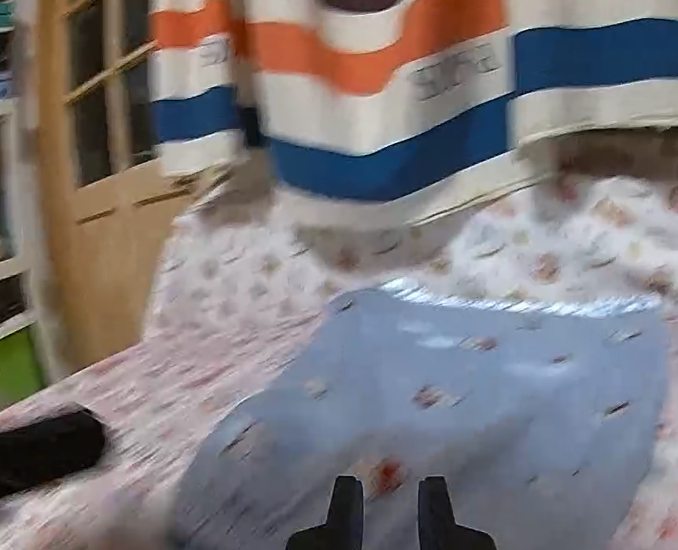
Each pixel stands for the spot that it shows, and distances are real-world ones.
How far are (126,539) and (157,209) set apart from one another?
3.177ft

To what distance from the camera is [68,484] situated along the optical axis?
0.264 metres

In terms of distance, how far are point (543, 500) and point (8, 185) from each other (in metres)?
1.462

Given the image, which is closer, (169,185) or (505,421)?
(505,421)

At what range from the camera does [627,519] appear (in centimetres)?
16.6

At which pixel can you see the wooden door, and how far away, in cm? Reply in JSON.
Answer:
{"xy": [108, 72], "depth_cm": 108.5}

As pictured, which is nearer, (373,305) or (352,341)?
(352,341)

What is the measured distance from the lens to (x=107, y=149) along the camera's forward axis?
3.813 feet

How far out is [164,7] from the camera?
610 mm

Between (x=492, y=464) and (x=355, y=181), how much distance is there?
0.372 metres

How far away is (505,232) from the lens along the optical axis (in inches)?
21.06

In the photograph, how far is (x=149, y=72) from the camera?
3.397 feet

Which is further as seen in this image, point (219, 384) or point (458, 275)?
point (458, 275)

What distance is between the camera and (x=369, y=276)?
0.640 meters

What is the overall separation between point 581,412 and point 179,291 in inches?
26.98

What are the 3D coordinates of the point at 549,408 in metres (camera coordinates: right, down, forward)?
(0.121, 0.075, 0.252)

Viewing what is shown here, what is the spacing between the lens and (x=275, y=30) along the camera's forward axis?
1.704ft

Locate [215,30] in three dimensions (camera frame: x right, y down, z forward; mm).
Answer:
(-172, -339, 588)
